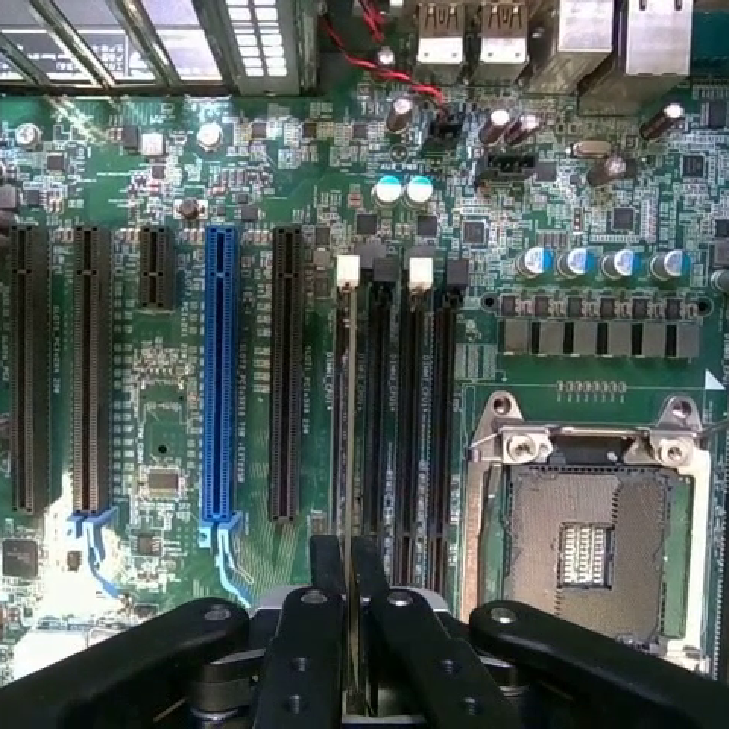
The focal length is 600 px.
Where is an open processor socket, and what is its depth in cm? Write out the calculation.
Pixel: (586, 547)
Edges: (465, 528), (706, 534)
Apparent span = √((706 − 465)² + (534 − 528)²) = 241 px
Actual span ≈ 7.6 cm
Depth = focal length × actual span / apparent span = 600 × 7.6 / 241 = 18.9 cm
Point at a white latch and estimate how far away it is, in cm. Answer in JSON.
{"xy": [347, 272], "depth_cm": 16.9}
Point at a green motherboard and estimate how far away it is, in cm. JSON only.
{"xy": [163, 394], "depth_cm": 19.2}
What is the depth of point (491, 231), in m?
0.185
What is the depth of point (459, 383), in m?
0.187
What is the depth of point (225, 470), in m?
0.183
